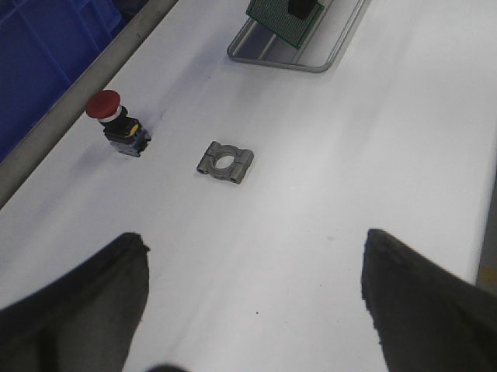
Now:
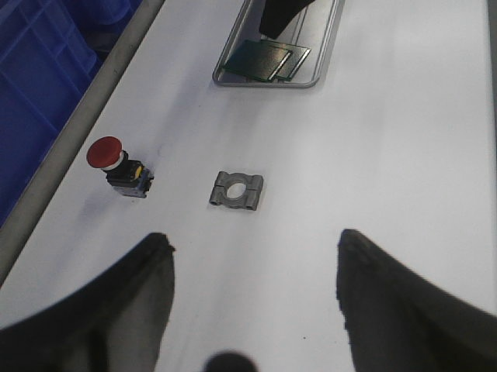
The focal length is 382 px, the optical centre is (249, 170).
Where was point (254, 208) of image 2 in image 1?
[238, 182]
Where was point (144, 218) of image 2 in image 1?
[134, 175]
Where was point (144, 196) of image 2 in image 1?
[138, 155]
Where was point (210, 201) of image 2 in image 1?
[197, 169]
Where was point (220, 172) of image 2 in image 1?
[213, 142]
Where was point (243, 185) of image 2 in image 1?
[232, 158]
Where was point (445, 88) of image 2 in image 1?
[458, 89]
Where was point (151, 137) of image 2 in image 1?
[157, 101]
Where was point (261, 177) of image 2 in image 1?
[251, 152]
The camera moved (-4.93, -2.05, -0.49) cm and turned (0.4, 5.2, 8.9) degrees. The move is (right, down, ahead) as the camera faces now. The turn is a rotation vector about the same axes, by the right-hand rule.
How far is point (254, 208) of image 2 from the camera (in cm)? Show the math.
Match in image 1: (238, 182)
Lens distortion: small
With the camera's turn undone = (238, 182) rotated by (-0.4, -5.2, -8.9) degrees = (205, 189)
Disparity in x = 205 − 254 = -49 px
Pixels from centre = 205 − 249 = -44 px
Depth = (focal length × move right − pixels from centre × move ahead) ÷ disparity = (382 × (-4.93) − (-44) × (-0.49)) ÷ (-49) = (-1883.26 − 21.56) ÷ (-49) = -1904.82 ÷ (-49) = 38.9 cm
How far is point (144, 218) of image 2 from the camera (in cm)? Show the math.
Match in image 1: (134, 175)
Lens distortion: small
With the camera's turn undone = (134, 175) rotated by (-0.4, -5.2, -8.9) degrees = (98, 199)
Disparity in x = 98 − 144 = -46 px
Pixels from centre = 98 − 249 = -151 px
Depth = (focal length × move right − pixels from centre × move ahead) ÷ disparity = (382 × (-4.93) − (-151) × (-0.49)) ÷ (-46) = (-1883.26 − 73.99) ÷ (-46) = -1957.25 ÷ (-46) = 42.5 cm
